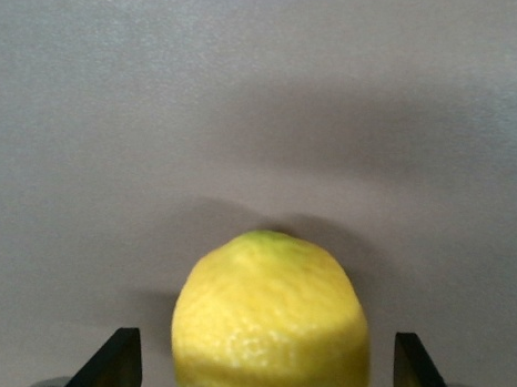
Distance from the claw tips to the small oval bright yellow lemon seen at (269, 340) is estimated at 6 cm.
